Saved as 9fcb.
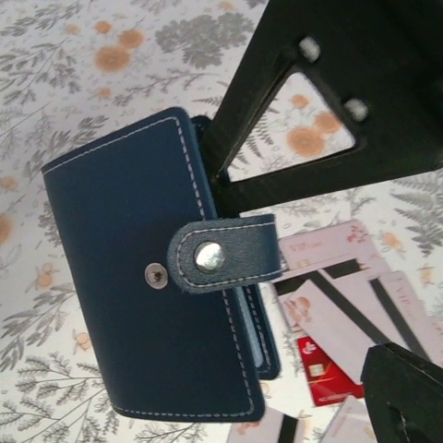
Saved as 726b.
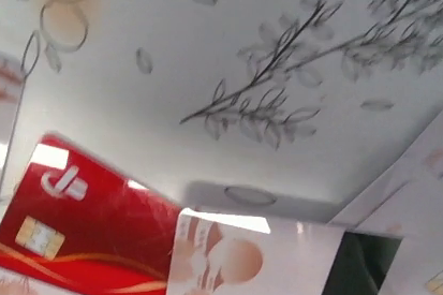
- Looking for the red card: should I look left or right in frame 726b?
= left
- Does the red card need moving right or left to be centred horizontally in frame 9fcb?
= left
